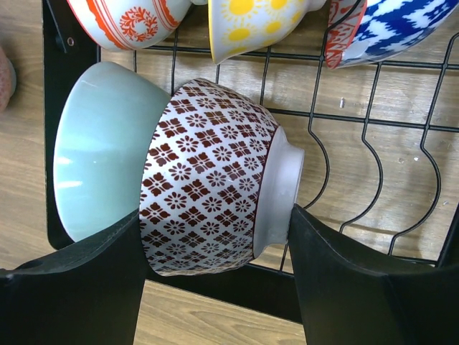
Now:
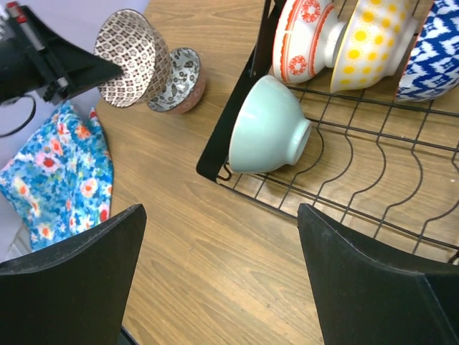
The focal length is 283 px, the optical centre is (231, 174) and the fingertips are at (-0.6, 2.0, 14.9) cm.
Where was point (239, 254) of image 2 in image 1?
[169, 295]
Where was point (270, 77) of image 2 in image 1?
[97, 71]
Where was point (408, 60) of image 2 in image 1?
[360, 14]
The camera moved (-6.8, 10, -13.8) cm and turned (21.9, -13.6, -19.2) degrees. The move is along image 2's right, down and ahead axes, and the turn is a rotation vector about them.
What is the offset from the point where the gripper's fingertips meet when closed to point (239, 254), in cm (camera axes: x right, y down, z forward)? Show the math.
In image 1: (169, 295)
Lens distortion: small
With the camera's turn undone = (169, 295) rotated by (-21.9, 13.6, 19.2) degrees = (165, 419)
Shift in y = 419 − 254 = 165 px
Pixels from centre = 419 − 174 = 245 px
Depth = (focal length × move down − pixels from centre × move ahead) / shift = (283 × 10 − 245 × (-13.8)) / 165 = (2830 − (-3381)) / 165 = 6211 / 165 = 37.6 cm
Right of the camera ≈ 1.1 cm
Down from the camera ≈ 10.8 cm
From the fingertips = (right, down, depth) − fingertips = (1.1, 10.8, 37.6) − (-0.6, 2.0, 14.9) = (1.7, 8.8, 22.7) cm
Between the fingers? no
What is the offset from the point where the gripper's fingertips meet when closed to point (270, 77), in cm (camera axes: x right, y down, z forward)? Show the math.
In image 1: (97, 71)
Lens distortion: small
With the camera's turn undone = (97, 71) rotated by (-21.9, 13.6, 19.2) degrees = (197, 163)
Shift in y = 163 − 77 = 86 px
Pixels from centre = 163 − 174 = -11 px
Depth = (focal length × move down − pixels from centre × move ahead) / shift = (283 × 10 − (-11) × (-13.8)) / 86 = (2830 − 151.8) / 86 = 2678.2 / 86 = 31.1 cm
Right of the camera = (x − centre x) × depth / focal length = (270 − 231) × 31.1 / 283 = 4.3 cm
Down from the camera = (y − centre y) × depth / focal length = (77 − 174) × 31.1 / 283 = -10.7 cm
From the fingertips = (right, down, depth) − fingertips = (4.3, -10.7, 31.1) − (-0.6, 2.0, 14.9) = (4.9, -12.7, 16.2) cm
Between the fingers? no
